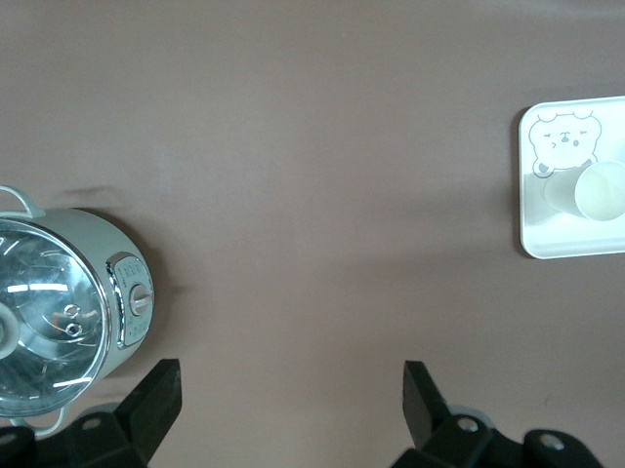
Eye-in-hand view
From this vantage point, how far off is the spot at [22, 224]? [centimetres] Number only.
41.5
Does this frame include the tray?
Yes
